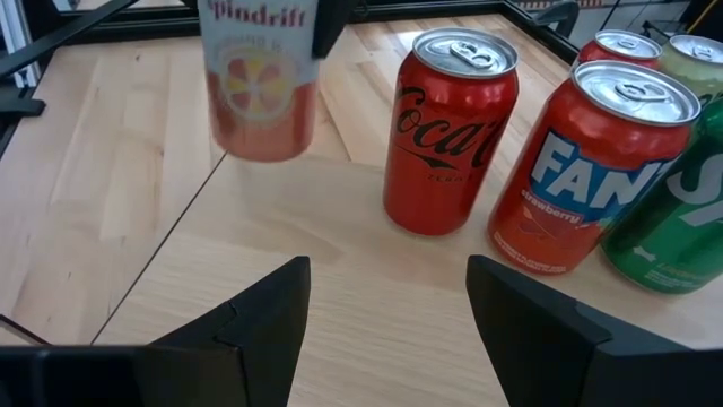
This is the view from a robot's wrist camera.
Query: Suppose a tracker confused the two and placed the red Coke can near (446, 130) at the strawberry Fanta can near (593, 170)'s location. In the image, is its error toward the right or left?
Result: right
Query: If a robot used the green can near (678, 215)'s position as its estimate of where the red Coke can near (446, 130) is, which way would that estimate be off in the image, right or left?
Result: right
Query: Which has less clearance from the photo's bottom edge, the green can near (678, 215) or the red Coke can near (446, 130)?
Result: the green can
